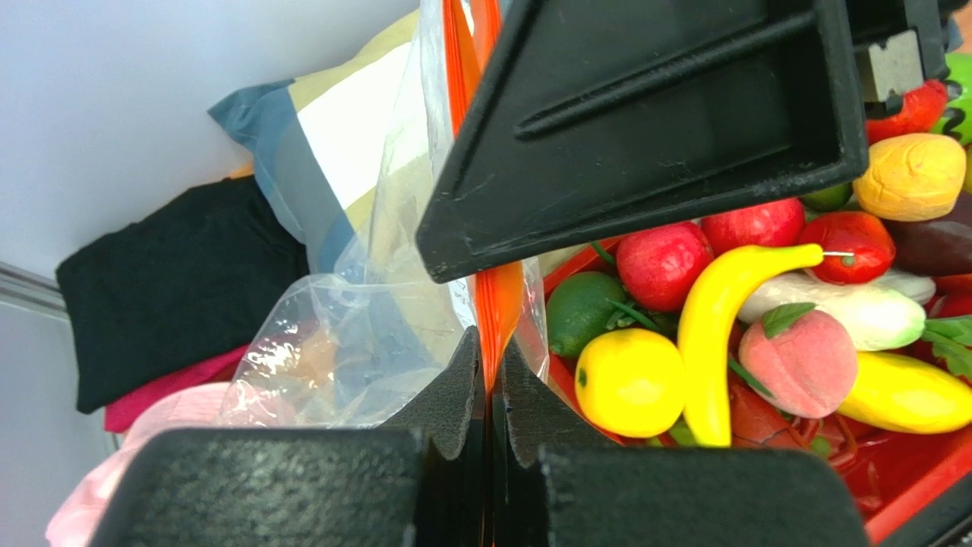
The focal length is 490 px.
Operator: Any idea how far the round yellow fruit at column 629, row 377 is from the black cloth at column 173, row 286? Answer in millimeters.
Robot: 494 millimeters.
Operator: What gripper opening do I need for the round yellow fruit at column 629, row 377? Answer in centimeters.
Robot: 7.7 centimeters.
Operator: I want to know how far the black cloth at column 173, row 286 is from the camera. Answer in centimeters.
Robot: 54.1 centimeters.
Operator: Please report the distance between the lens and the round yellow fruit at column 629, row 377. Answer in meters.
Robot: 0.339 meters.
